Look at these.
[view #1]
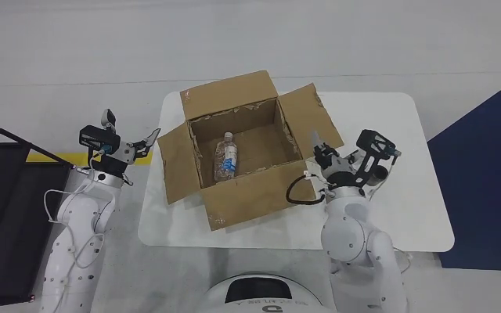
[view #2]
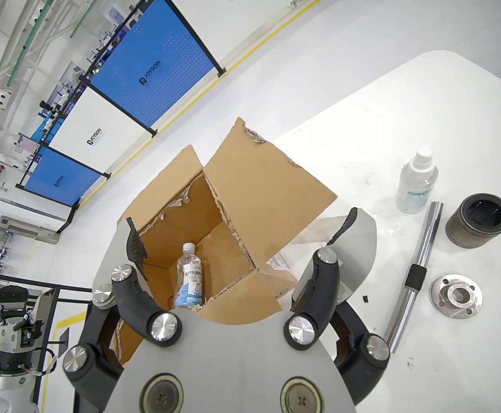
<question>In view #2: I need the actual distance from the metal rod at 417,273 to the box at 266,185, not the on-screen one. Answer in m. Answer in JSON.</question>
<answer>{"answer_m": 0.24}</answer>
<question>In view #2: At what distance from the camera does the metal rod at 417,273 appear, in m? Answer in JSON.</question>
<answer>{"answer_m": 0.24}</answer>
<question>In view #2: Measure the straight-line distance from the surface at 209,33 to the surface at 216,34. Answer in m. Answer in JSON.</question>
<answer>{"answer_m": 0.08}</answer>
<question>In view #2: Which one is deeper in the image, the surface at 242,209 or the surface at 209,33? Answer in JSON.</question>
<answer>{"answer": "surface at 209,33"}</answer>
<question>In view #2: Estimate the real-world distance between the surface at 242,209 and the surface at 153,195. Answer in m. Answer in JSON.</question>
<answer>{"answer_m": 0.29}</answer>
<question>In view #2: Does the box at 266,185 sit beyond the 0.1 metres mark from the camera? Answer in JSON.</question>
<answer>{"answer": true}</answer>
